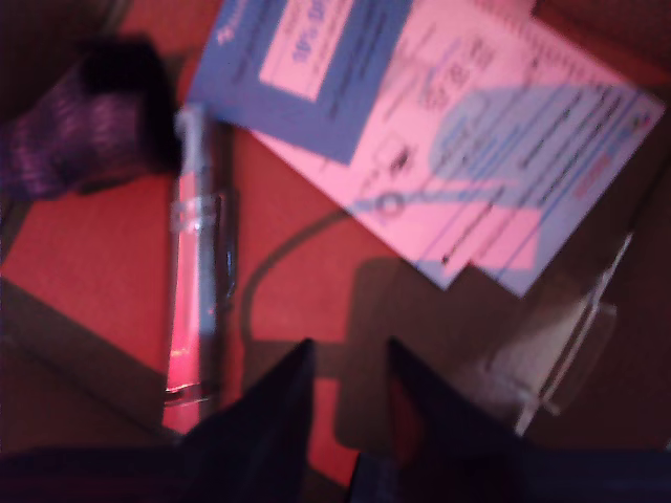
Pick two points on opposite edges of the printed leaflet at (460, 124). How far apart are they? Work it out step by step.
Real size ≈ 9.2 cm
Edges: (376, 234), (539, 24)
Size in the image = sqrt((539 - 376)^2 + (234 - 24)^2) = 266 px
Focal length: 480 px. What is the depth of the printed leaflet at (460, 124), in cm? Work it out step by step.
Distance = focal length * real size / size in the image = 480 * 9.2 / 266 = 16.6 cm
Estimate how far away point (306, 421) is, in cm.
11.6
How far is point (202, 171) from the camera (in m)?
0.166
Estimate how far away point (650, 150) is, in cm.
16.2
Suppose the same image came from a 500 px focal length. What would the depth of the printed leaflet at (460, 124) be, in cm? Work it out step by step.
Distance = focal length * real size / size in the image = 500 * 9.2 / 266 = 17.3 cm
